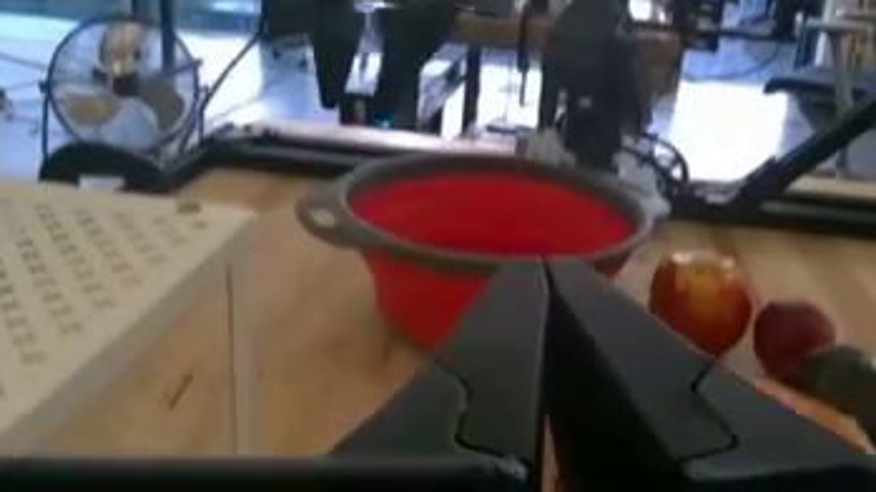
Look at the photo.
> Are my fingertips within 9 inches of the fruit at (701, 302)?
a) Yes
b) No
b
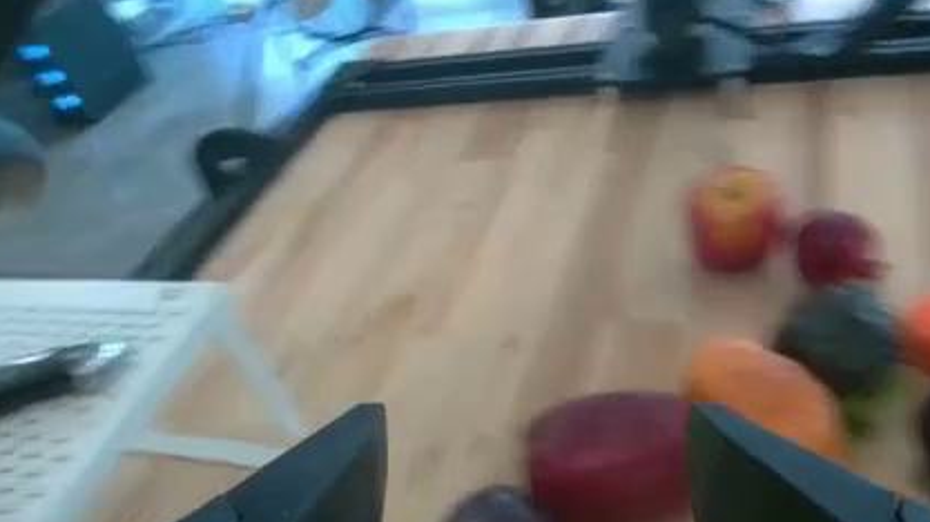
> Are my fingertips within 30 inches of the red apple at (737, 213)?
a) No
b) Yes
b
